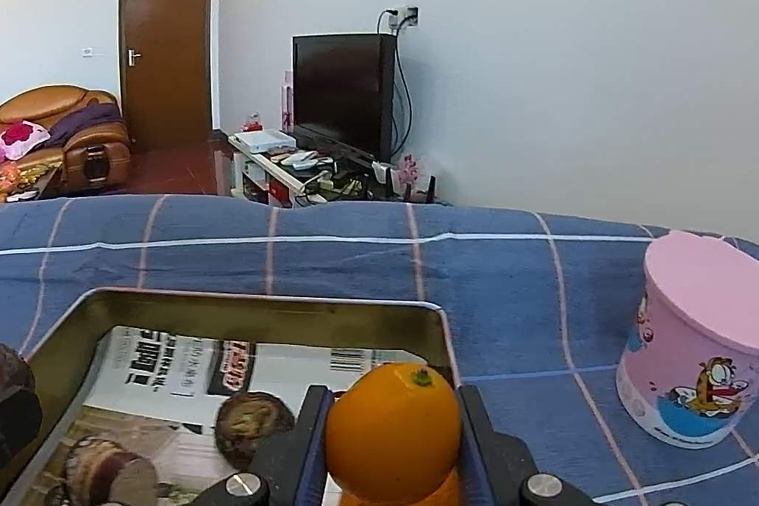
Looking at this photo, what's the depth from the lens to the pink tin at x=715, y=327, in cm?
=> 16.0 cm.
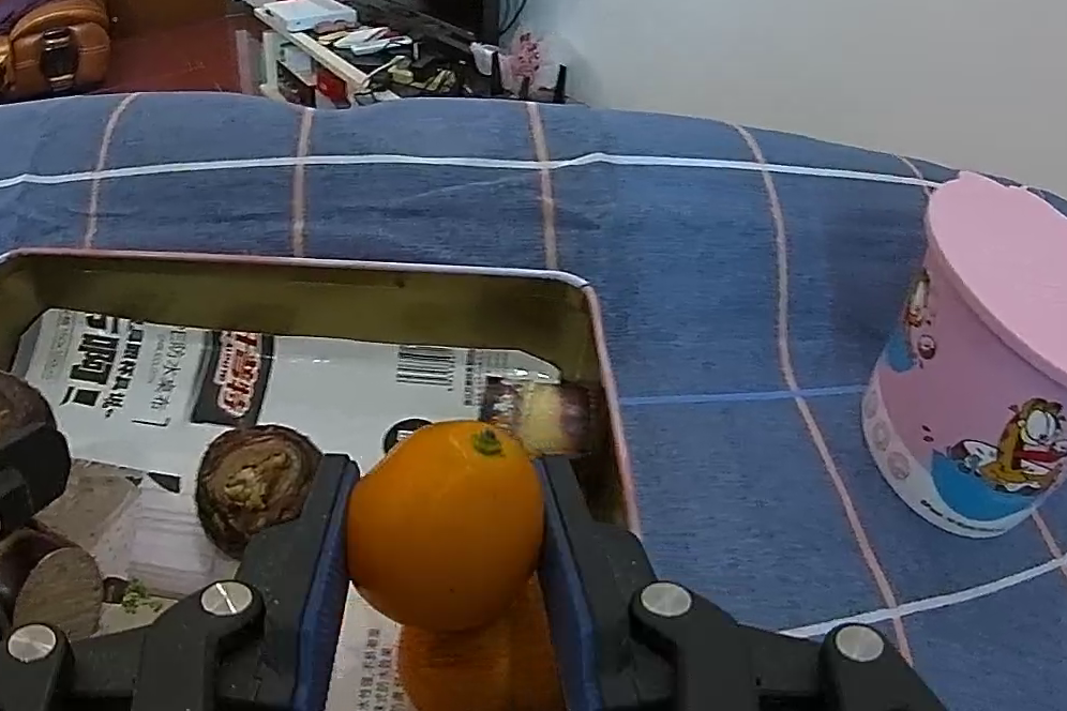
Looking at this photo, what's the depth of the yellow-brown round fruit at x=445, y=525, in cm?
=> 9.3 cm.
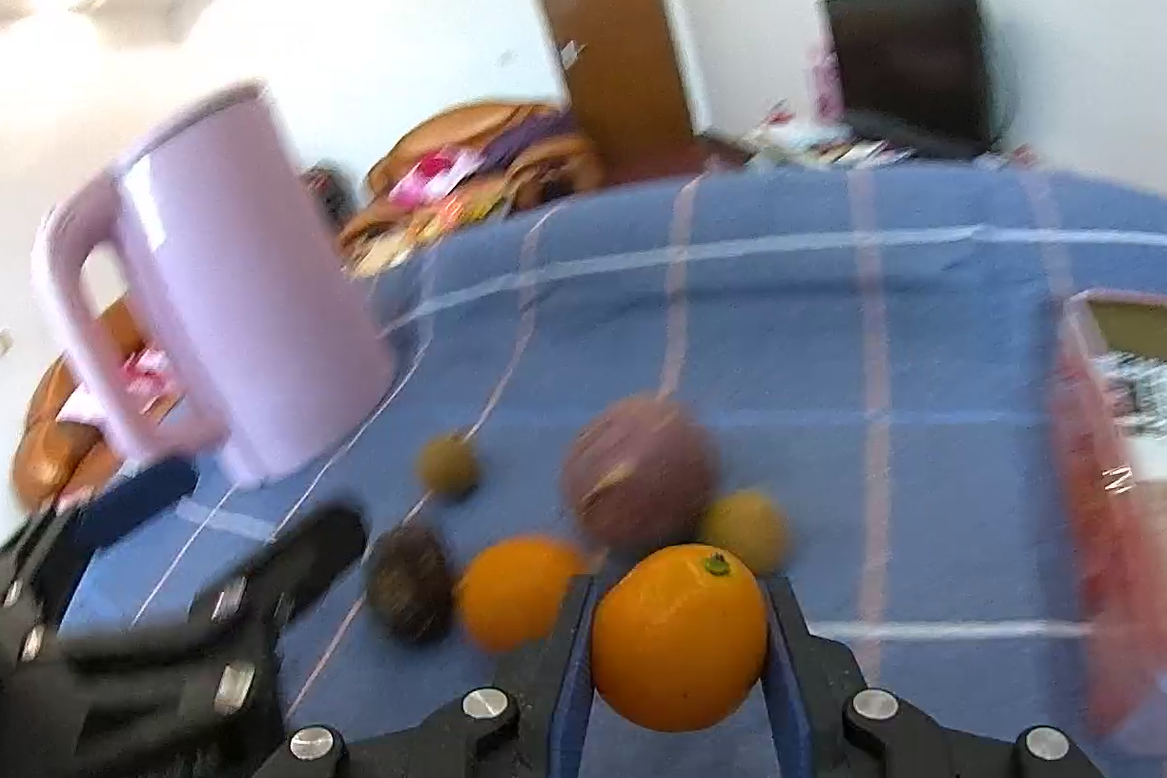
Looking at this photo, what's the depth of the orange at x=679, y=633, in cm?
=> 9.3 cm.
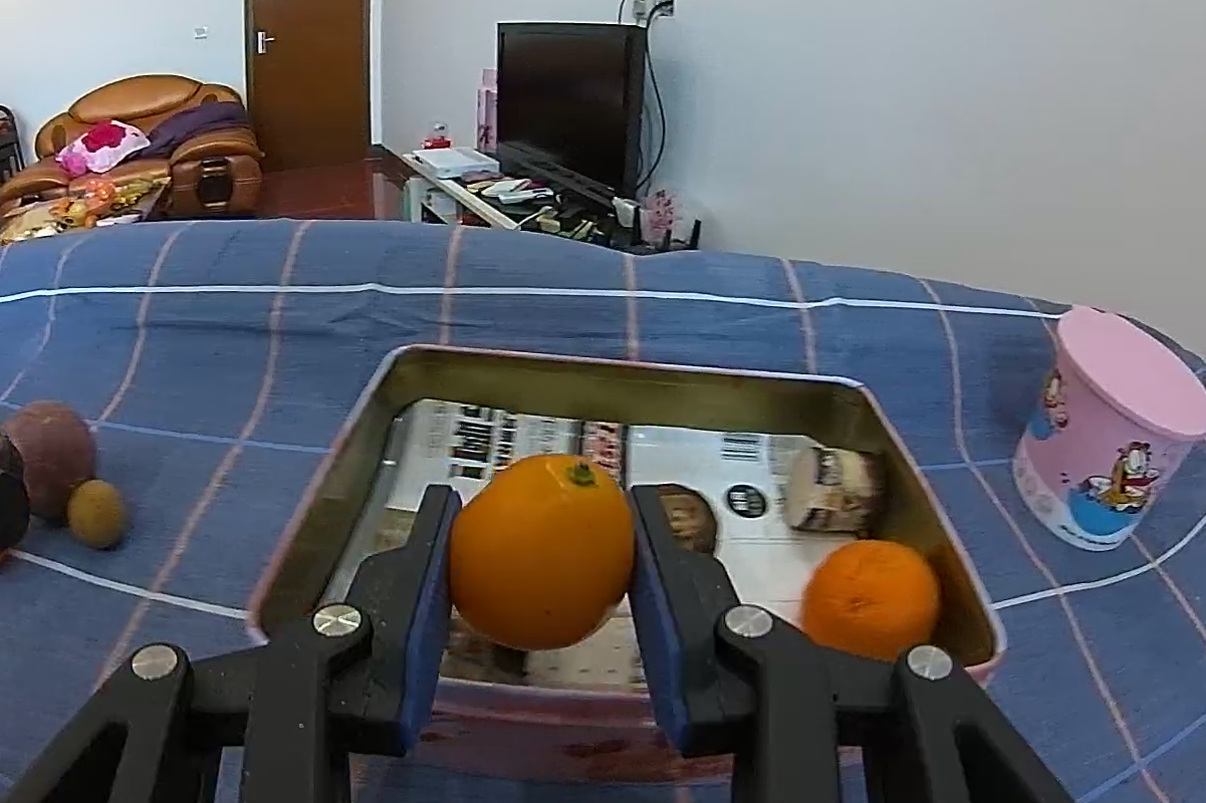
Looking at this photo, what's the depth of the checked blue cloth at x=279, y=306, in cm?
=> 30.1 cm.
